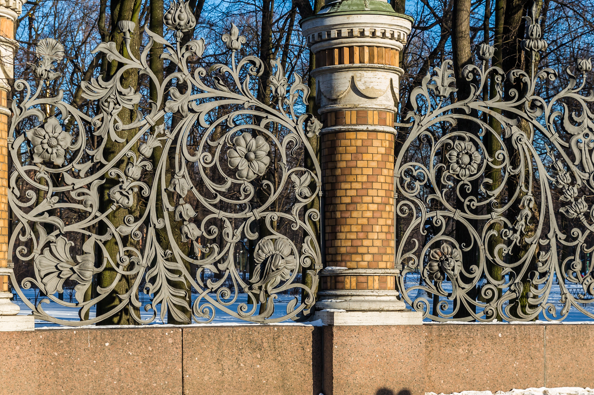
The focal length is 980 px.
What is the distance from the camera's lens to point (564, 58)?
16.8 meters

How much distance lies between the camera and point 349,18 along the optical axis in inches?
324

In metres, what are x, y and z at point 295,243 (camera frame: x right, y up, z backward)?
(-0.01, -0.40, -8.58)

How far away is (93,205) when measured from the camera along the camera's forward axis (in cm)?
785

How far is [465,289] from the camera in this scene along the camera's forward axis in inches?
339

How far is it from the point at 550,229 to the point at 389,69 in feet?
6.86

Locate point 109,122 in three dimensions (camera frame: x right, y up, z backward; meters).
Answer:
(-1.49, 0.60, -7.86)

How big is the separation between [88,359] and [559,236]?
13.9ft

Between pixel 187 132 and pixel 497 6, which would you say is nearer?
pixel 187 132

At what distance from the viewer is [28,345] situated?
7444 millimetres

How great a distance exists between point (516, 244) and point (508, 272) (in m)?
0.30

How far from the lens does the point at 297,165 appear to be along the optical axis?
521 inches

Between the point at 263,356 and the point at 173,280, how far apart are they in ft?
3.13

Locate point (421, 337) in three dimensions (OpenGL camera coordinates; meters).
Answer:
(1.04, -1.17, -8.23)

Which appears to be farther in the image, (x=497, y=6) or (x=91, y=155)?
(x=497, y=6)

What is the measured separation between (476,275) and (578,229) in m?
1.08

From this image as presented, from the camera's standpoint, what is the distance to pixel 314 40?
8437 mm

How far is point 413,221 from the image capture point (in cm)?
849

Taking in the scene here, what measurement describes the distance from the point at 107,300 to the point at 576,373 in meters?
4.70

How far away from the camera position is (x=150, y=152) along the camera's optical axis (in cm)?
799
